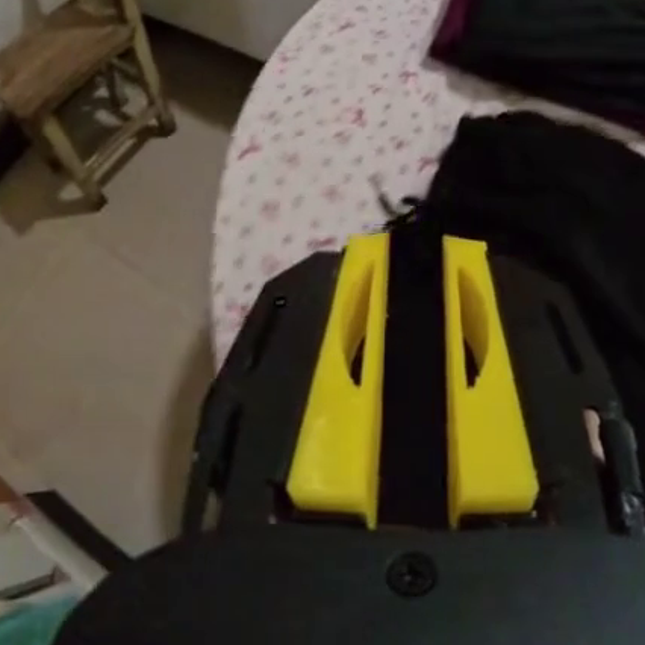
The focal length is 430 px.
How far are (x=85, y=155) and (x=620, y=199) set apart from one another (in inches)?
66.60

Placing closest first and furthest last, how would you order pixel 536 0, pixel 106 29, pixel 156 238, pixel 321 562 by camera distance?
pixel 321 562, pixel 536 0, pixel 106 29, pixel 156 238

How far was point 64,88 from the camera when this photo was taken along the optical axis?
941 millimetres

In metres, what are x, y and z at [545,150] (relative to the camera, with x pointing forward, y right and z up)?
(0.321, 0.196, 0.150)

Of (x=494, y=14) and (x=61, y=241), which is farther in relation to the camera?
(x=61, y=241)

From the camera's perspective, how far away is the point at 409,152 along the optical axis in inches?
15.04

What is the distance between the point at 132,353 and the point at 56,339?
27.6 cm

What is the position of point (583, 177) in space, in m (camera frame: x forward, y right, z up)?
(0.315, 0.231, 0.125)

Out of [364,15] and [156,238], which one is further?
[156,238]

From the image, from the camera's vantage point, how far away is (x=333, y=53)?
1.395ft

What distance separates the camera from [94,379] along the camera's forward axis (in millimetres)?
1190

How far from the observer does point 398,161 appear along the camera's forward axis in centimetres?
37.9

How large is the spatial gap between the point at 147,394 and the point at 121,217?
588mm

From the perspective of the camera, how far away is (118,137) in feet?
4.17

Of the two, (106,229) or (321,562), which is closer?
(321,562)

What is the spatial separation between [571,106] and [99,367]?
4.271 ft

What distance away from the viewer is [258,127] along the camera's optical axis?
0.39 meters

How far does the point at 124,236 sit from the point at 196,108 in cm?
55.9

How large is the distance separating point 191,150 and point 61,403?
36.24 inches

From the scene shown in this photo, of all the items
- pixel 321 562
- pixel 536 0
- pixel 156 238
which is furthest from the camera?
pixel 156 238

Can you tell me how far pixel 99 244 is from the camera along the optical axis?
51.85 inches

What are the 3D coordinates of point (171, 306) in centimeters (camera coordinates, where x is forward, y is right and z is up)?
(124.8, -44.7, 3.7)

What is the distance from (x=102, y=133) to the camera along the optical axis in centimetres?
145.2
